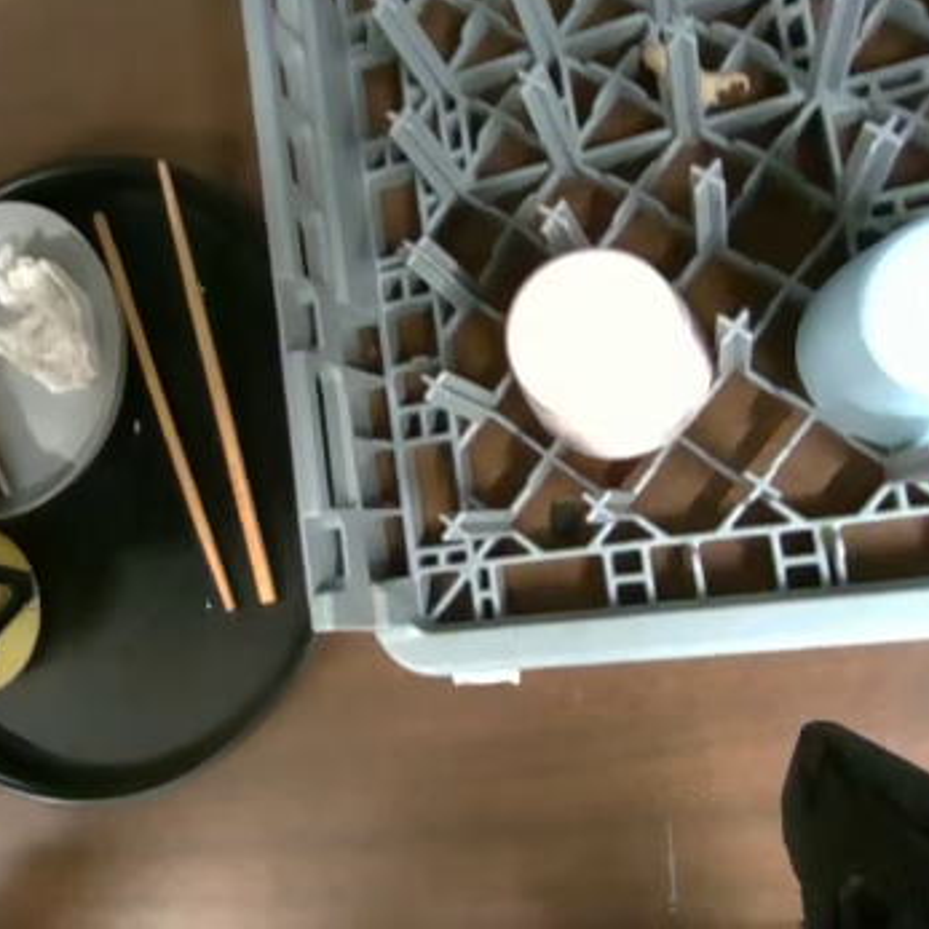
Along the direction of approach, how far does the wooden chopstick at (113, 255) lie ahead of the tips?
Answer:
It's 42.2 cm.
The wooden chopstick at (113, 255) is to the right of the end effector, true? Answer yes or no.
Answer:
No
